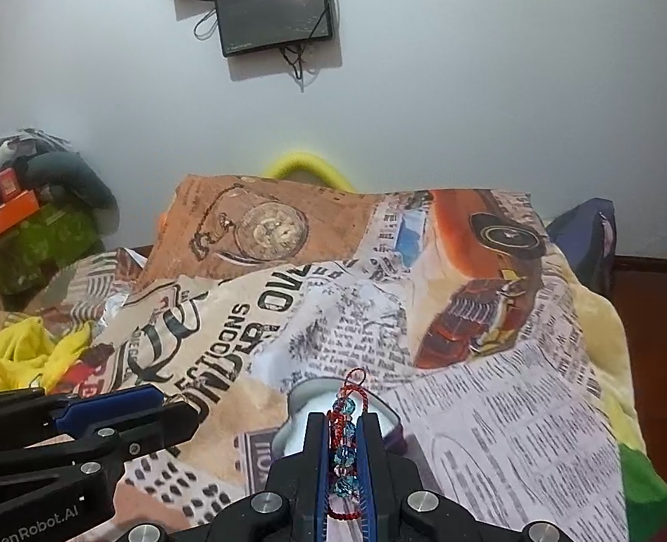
### How far into the scene is the surface at [74, 153], counting from the camera? Answer in a sentence.
The z-distance from the camera to the surface at [74, 153] is 140 cm.

### From this vantage point, how far off is the surface at [288, 94]? Answer in a sentence.
The distance from the camera to the surface at [288, 94] is 133 cm.

### How do the surface at [645, 318] and the surface at [155, 442] compare, which is closer to the camera? Answer in a sentence.
Comparing the surface at [645, 318] and the surface at [155, 442], the smaller distance from the camera belongs to the surface at [155, 442].

### what depth is the surface at [616, 411] at
Answer in a sentence.
Seen from the camera, the surface at [616, 411] lies at a depth of 28 cm.

